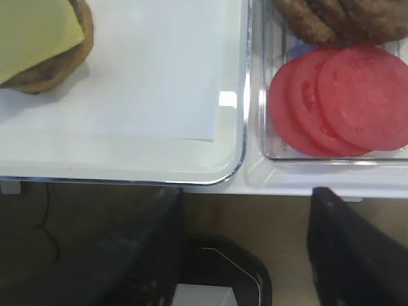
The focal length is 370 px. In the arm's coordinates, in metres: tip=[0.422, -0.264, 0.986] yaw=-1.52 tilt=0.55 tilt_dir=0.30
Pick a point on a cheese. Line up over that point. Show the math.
Cheese: pixel (31, 23)
Where the gripper would land: (277, 204)
Error right in the image ≈ -0.173 m
Error up in the image ≈ 0.128 m
Image right, in the arm's axes = (cos(yaw), sin(yaw)) = (cos(-1.52), sin(-1.52)) = (0.051, -0.999)
Image up, in the arm's axes = (-sin(yaw), cos(yaw)) = (0.999, 0.051)
Move = error right · image right + error up · image up = -0.173 · (0.051, -0.999) + 0.128 · (0.999, 0.051) = (0.119, 0.179) m
New position = tip + move = (0.422, -0.264) + (0.119, 0.179) = (0.541, -0.085) m
Distance to move = √(0.119² + 0.179²) = 0.215 m
Lined up before moving (within 0.02 m)? 0.215 ≥ 0.02, so no
